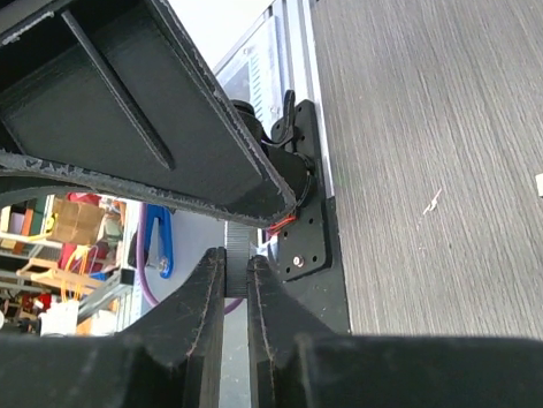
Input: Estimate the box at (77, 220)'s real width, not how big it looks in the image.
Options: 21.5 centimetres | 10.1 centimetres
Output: 21.5 centimetres
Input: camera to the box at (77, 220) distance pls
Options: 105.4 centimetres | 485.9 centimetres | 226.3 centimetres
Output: 226.3 centimetres
